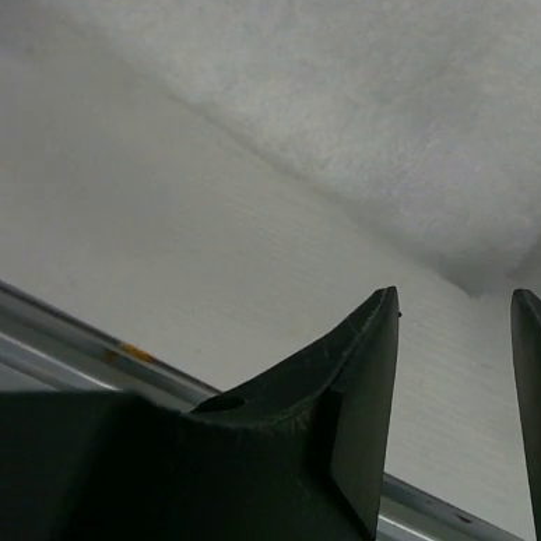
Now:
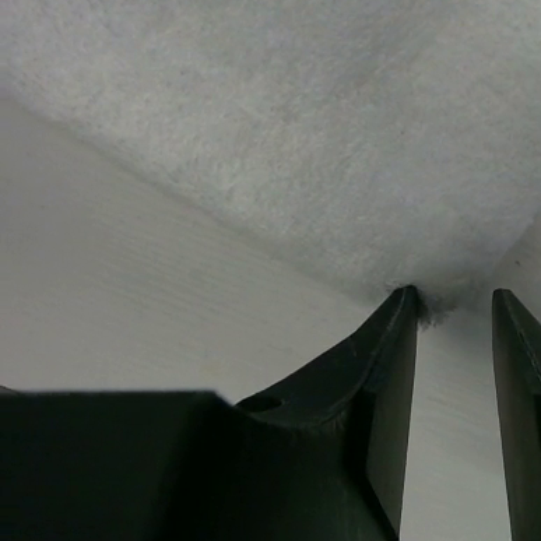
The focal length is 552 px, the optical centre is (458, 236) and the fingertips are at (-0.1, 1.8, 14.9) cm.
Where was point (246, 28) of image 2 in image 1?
[353, 28]
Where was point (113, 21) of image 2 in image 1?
[251, 23]
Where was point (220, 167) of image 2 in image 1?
[322, 140]
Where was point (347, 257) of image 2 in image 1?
[415, 219]
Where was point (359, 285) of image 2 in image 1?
[418, 246]
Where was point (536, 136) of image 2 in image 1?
out of view
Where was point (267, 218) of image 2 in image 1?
[354, 183]
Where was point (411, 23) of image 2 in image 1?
[482, 22]
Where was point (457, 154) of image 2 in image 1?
[515, 129]
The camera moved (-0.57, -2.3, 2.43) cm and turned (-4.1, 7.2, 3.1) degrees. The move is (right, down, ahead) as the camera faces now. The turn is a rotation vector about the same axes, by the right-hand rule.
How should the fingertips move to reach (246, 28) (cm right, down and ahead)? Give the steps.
Match in image 1: (353, 28)
Lens distortion: small
Without the rotation = (353, 28) rotated by (4.1, -7.2, -3.1) degrees = (261, -18)
Shift in y = -18 - 28 = -46 px
Pixels from centre = -18 - 236 = -254 px
Depth = (focal length * move down - pixels from centre * move ahead) / shift = (552 * (-2.3) - (-254) * 2.43) / (-46) = (-1269.6 - (-617.22)) / (-46) = -652.38 / (-46) = 14.2 cm
Right of the camera = (x - centre x) * depth / focal length = (246 - 458) * 14.2 / 552 = -5.5 cm
Down from the camera = (y - centre y) * depth / focal length = (28 - 236) * 14.2 / 552 = -5.4 cm
From the fingertips = (right, down, depth) - fingertips = (-5.5, -5.4, 14.2) - (-0.1, 1.8, 14.9) = (-5.4, -7.2, -0.7) cm
Would the fingertips close on that exact spot? no
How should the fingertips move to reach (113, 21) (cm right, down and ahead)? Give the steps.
Match in image 1: (251, 23)
Lens distortion: small
Without the rotation = (251, 23) rotated by (4.1, -7.2, -3.1) degrees = (146, -24)
Shift in y = -24 - 21 = -45 px
Pixels from centre = -24 - 236 = -260 px
Depth = (focal length * move down - pixels from centre * move ahead) / shift = (552 * (-2.3) - (-260) * 2.43) / (-45) = (-1269.6 - (-631.8)) / (-45) = -637.8 / (-45) = 14.2 cm
Right of the camera = (x - centre x) * depth / focal length = (113 - 458) * 14.2 / 552 = -8.9 cm
Down from the camera = (y - centre y) * depth / focal length = (21 - 236) * 14.2 / 552 = -5.5 cm
From the fingertips = (right, down, depth) - fingertips = (-8.9, -5.5, 14.2) - (-0.1, 1.8, 14.9) = (-8.8, -7.3, -0.7) cm
Would the fingertips close on that exact spot? no
